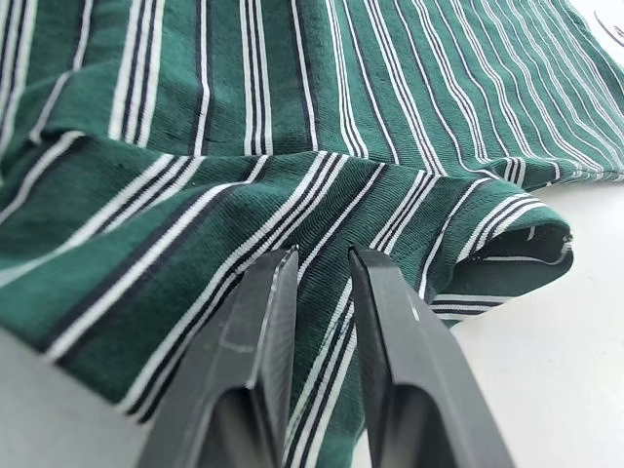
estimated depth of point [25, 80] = 9.3 cm
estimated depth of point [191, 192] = 8.9 cm
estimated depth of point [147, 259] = 7.8 cm
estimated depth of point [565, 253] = 12.0 cm
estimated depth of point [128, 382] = 7.1 cm
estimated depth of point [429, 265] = 11.7 cm
